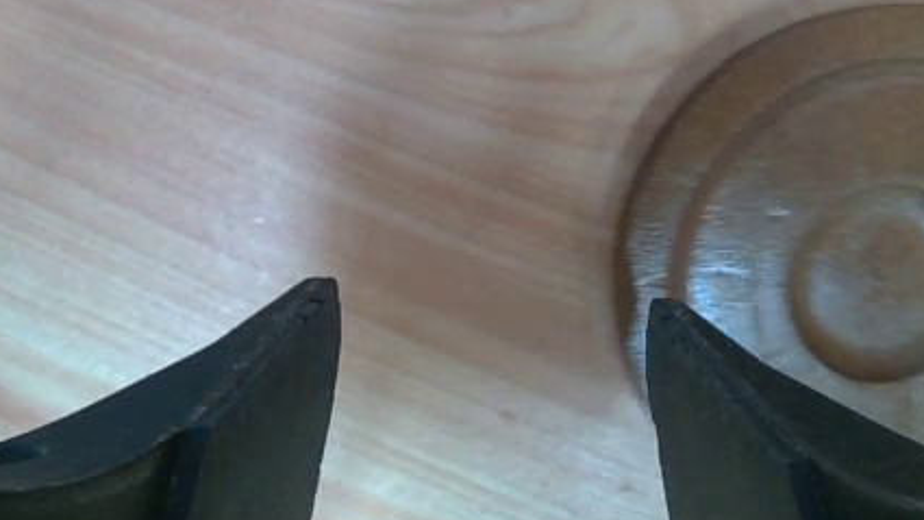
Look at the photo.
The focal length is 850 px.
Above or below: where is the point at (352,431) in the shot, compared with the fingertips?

Below

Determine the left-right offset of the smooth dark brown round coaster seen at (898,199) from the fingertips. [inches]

Right by 3 in

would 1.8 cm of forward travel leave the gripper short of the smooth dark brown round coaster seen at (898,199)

Yes

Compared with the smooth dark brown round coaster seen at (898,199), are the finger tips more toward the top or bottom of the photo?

Bottom

